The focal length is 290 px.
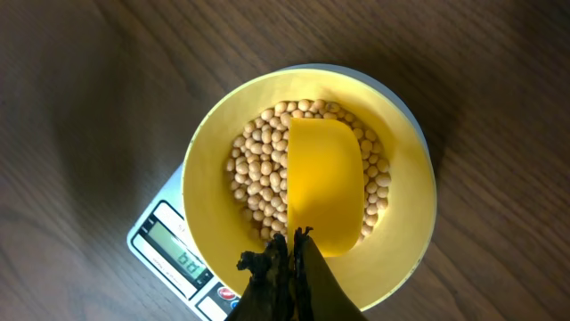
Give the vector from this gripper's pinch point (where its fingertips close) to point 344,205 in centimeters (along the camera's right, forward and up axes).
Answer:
(2.5, 2.1, 1.6)

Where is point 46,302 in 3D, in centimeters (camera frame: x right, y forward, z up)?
(-22.2, 27.1, -13.6)

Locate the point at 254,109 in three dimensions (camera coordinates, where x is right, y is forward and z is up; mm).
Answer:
(-15, 152, 26)

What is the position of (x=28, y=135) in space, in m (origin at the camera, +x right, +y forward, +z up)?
(-0.222, 0.251, 0.021)

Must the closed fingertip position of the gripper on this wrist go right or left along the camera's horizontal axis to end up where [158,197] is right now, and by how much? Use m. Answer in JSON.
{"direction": "left", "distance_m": 0.092}

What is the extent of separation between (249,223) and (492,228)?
0.168m

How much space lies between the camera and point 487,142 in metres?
0.194

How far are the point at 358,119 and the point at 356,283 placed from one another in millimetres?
85

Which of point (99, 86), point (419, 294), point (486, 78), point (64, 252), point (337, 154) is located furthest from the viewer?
point (64, 252)

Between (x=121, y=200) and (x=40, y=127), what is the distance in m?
0.096

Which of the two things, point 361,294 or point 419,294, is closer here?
point 361,294

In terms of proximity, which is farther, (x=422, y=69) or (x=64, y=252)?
(x=64, y=252)

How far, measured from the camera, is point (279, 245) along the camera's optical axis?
0.092m

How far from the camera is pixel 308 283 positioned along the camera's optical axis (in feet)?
0.216

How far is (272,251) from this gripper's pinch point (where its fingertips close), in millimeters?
9

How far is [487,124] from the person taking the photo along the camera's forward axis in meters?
0.192

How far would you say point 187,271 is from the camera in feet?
0.733

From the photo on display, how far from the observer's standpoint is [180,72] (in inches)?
8.73

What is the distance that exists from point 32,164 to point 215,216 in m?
0.210

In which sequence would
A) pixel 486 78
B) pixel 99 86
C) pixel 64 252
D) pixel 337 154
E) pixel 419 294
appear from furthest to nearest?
pixel 64 252, pixel 99 86, pixel 419 294, pixel 486 78, pixel 337 154

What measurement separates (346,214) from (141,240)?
18.2 centimetres

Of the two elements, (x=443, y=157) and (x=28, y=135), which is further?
(x=28, y=135)

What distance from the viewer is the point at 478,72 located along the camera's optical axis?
189mm

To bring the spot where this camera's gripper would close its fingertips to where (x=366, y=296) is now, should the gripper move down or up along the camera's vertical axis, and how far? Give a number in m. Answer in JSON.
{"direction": "down", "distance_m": 0.029}

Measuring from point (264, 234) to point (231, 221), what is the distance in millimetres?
22

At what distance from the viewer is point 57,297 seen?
268 millimetres

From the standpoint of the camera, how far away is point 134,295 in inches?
10.02
